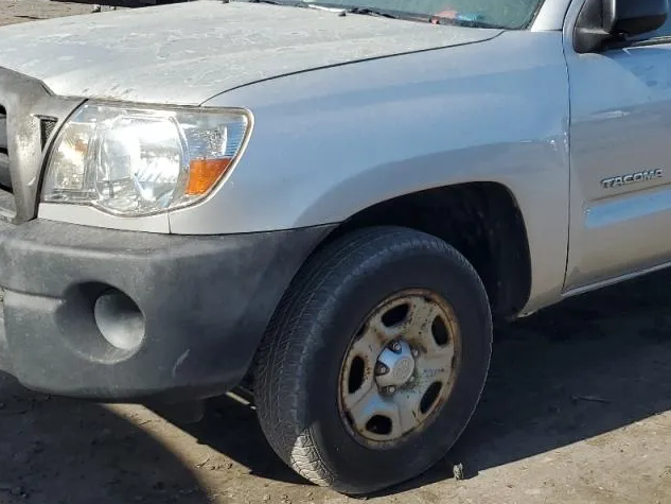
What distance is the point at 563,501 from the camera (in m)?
3.51

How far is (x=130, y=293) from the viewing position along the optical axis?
300cm

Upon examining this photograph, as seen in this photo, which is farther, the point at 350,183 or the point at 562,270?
the point at 562,270

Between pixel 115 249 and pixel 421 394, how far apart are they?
1062 mm

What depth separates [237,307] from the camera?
306cm

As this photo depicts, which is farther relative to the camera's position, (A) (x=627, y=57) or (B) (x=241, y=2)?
(B) (x=241, y=2)

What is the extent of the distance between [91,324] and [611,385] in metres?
2.15

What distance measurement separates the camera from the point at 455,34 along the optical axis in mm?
3722

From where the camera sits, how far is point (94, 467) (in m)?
3.74

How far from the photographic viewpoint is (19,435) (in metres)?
3.94

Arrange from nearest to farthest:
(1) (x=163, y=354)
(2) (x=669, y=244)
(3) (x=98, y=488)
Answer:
(1) (x=163, y=354)
(3) (x=98, y=488)
(2) (x=669, y=244)

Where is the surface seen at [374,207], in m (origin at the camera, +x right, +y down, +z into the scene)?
(0.12, -0.13, 3.43)

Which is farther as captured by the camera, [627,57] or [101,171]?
[627,57]

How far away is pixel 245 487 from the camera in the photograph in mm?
3626

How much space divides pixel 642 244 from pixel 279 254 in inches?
63.6

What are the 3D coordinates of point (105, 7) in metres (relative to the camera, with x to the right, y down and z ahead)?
(-3.55, -3.78, 18.26)

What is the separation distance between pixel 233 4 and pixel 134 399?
2019 mm

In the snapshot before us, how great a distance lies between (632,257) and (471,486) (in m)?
1.08

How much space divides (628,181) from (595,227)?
8.3 inches

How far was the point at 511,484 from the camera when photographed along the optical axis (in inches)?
143

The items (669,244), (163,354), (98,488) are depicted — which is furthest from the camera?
(669,244)

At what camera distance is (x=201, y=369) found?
3093mm

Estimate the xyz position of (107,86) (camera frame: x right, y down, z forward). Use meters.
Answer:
(-0.61, -0.45, 3.20)
